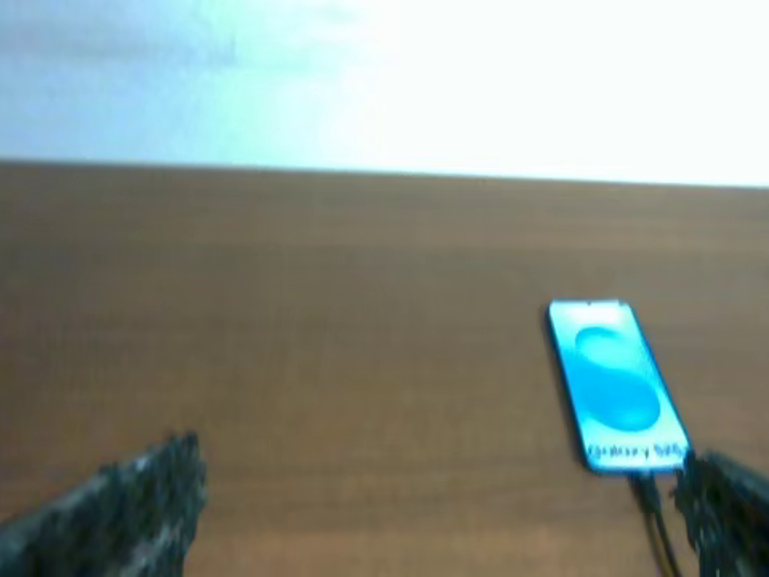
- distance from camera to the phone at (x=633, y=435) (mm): 350
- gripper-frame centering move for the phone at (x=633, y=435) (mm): 124 to the right / 170 down
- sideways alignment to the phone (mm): 124 to the right
